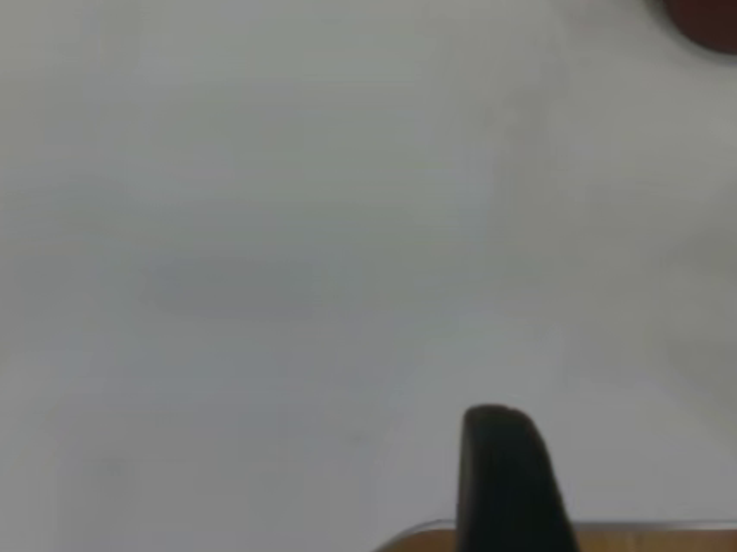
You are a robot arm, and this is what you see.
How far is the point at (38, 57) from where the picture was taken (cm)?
53.7
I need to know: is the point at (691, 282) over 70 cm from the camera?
nope
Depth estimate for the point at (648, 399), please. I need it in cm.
50.0
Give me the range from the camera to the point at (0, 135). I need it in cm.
51.6
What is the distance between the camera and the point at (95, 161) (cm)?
51.6
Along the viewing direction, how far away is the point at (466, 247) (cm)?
52.2
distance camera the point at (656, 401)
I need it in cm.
50.0
